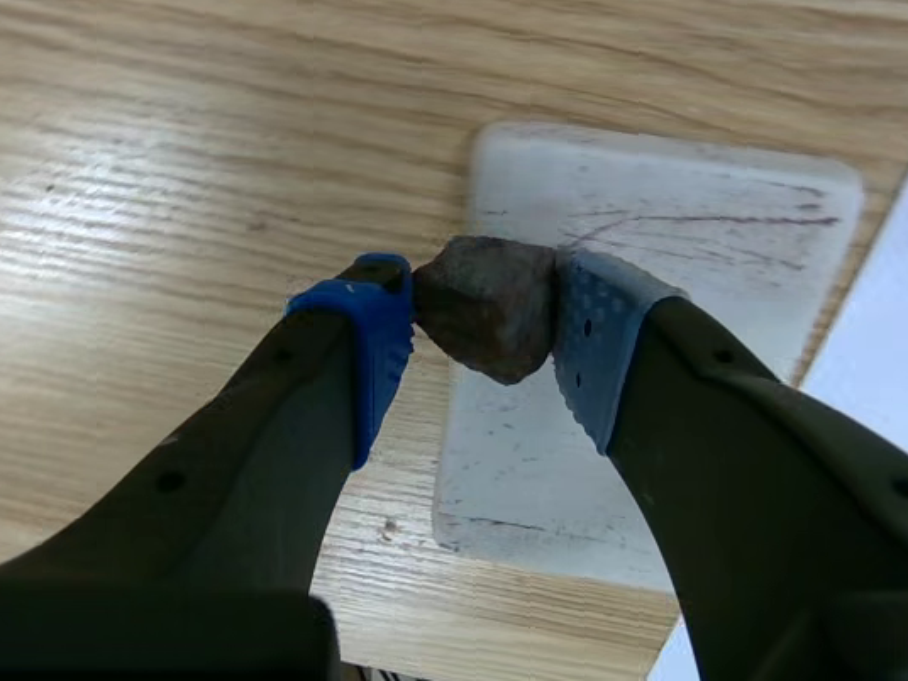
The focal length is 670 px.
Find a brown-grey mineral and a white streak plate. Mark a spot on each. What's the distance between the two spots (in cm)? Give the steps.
Brown-grey mineral: pixel (490, 305), depth ≈ 12.4 cm
White streak plate: pixel (693, 258), depth ≈ 10.9 cm
Gap across the image ≈ 3.3 cm
Depth gap = 12.4 - 10.9 = 1.5 cm
Straight-line distance = √(gap across the image² + depth gap²) = √(3.3² + 1.5²) = 3.6 cm
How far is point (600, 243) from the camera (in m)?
0.112
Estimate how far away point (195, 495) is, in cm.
7.5
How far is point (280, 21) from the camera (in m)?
0.113
